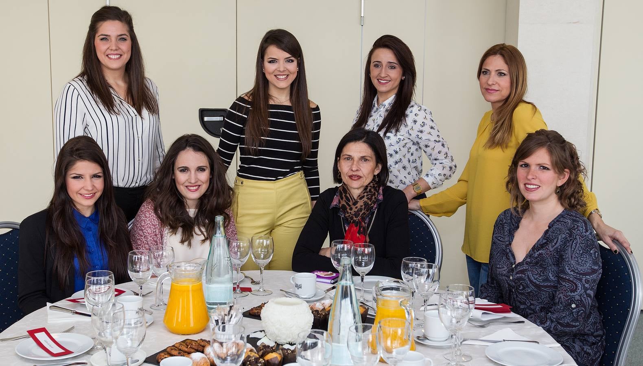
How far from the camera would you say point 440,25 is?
13.2 feet

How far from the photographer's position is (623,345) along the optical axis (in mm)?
1626

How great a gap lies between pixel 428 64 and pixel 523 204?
2282 millimetres

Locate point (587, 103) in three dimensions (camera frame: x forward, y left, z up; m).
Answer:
(3.33, -1.60, 0.48)

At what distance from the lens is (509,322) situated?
1497mm

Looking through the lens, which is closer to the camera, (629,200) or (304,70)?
(304,70)

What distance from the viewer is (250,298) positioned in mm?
1678

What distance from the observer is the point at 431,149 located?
2.56 m

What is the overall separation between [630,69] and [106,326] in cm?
362

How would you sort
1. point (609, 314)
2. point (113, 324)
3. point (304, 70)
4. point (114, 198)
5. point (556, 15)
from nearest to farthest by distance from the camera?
point (113, 324) → point (609, 314) → point (114, 198) → point (304, 70) → point (556, 15)

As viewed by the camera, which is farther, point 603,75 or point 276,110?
point 603,75

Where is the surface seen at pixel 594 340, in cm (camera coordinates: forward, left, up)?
(168, -83, -48)

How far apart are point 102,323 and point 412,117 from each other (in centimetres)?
180

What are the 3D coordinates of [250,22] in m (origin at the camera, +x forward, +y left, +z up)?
(3.95, 0.51, 1.14)

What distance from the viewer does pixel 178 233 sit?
217cm

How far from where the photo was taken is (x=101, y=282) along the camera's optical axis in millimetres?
1388

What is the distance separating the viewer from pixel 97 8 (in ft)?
12.2

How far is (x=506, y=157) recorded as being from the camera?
2330 mm

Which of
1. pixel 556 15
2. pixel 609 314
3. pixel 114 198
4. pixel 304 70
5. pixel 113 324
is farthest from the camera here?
pixel 556 15

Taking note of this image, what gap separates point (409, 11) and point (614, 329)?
2891 millimetres

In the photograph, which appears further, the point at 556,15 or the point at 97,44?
the point at 556,15

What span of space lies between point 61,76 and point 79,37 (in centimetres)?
29

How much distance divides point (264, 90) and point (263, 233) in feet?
2.14
